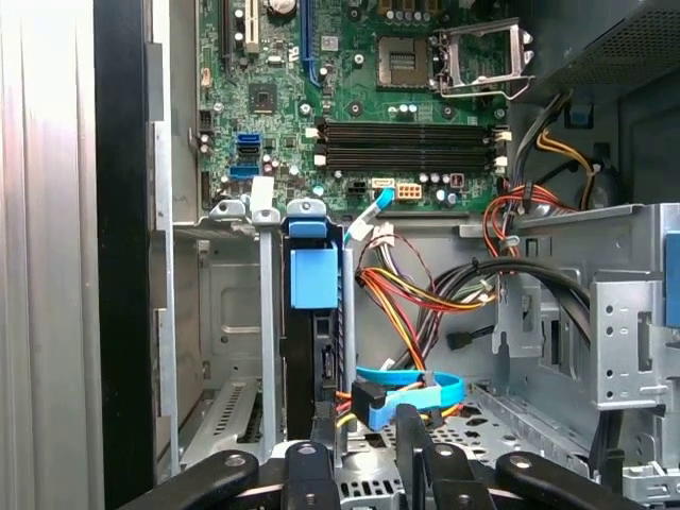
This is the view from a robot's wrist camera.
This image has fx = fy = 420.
Q: At what distance from the camera does the spot at pixel (584, 319) appear in cm? Just the number.
A: 23.4
Q: i need the depth for the spot at pixel (420, 267)
Report lengths in cm. Just the number.
A: 34.6
Q: How far from the spot at pixel (472, 414) is the spot at pixel (658, 242) in cm? Just the number.
A: 16.7
Q: What's the distance between the spot at pixel (269, 121) and the spot at pixel (466, 55) in cm? Just the number.
A: 16.6
Q: From the spot at pixel (420, 267), how far is the spot at pixel (584, 319) in cm? Just the number.
A: 13.5
Q: Tell me: the spot at pixel (658, 242) or the spot at pixel (466, 55), which is nearer the camera?
A: spot at pixel (658, 242)
